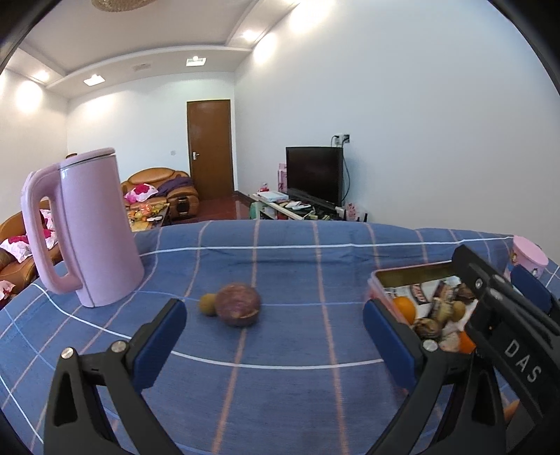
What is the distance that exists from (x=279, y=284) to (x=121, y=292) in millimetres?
237

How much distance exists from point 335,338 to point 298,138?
221.5 cm

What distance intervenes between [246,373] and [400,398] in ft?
0.462

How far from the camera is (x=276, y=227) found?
331 mm

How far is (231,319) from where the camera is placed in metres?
0.199

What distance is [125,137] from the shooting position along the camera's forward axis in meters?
3.013

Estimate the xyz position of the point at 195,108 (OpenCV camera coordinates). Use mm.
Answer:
(-1558, -2592, 3461)

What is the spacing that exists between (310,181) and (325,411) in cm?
180.9

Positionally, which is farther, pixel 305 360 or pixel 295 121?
pixel 295 121

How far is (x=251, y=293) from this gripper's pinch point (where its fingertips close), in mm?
92

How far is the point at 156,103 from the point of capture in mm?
3074

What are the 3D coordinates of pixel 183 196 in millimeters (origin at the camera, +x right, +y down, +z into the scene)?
(-1358, -638, 2985)

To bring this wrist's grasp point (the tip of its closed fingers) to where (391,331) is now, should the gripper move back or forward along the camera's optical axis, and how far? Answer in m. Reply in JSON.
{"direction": "back", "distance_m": 0.055}

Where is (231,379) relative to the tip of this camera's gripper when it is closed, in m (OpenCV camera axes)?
(-0.037, 0.089, 0.028)

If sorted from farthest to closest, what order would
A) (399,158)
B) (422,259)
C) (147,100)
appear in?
(147,100)
(399,158)
(422,259)

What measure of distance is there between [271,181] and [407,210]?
6.656 feet

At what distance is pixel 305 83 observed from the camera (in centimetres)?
172.5

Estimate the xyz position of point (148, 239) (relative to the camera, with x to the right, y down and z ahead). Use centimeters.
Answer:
(-23.4, 0.1, 35.3)

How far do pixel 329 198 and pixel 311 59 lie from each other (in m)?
1.450

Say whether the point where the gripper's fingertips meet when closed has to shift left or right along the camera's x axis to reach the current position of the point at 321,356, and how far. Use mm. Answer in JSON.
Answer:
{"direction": "right", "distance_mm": 46}

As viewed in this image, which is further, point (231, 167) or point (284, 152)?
point (231, 167)

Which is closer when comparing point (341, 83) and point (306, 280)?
point (306, 280)

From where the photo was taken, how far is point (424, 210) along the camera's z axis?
1.027 meters

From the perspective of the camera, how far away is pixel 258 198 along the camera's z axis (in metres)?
2.299

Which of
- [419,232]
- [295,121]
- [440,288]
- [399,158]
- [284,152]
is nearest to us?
[440,288]

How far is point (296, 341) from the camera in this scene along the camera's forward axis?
200 millimetres

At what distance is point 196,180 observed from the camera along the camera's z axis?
398.0 centimetres
